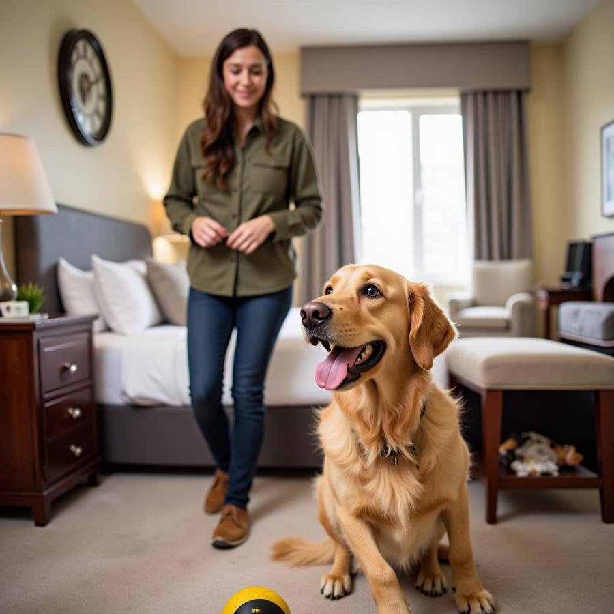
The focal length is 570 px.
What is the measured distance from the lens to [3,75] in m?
2.66

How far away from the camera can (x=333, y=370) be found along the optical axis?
4.13 feet

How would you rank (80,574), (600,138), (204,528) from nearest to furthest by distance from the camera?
(80,574) → (204,528) → (600,138)

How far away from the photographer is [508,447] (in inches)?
86.1

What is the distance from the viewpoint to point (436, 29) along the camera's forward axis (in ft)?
17.3

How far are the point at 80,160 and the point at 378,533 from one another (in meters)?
3.01

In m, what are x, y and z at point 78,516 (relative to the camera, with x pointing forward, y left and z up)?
(2.08, 0.83, -0.76)

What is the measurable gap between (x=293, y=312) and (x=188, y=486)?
5.07 feet

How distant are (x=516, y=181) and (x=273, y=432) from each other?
172 inches

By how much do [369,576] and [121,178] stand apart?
3.64 m

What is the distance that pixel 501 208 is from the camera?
576 cm

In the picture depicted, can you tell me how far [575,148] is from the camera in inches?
217

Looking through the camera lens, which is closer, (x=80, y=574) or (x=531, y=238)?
(x=80, y=574)

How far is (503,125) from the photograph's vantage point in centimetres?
574

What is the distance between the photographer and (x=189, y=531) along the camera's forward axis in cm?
194

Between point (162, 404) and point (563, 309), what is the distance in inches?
114

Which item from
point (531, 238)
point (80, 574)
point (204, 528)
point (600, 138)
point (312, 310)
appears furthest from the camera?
point (531, 238)

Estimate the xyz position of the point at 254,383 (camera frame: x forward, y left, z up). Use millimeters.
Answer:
(1953, 181, -261)

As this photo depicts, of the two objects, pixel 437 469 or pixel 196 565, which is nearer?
pixel 437 469

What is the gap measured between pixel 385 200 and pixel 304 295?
139cm

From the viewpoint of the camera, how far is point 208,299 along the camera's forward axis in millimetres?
1991

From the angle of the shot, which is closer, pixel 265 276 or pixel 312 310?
pixel 312 310

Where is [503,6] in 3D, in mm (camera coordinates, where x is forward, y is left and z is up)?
(4809, -1654, 2535)
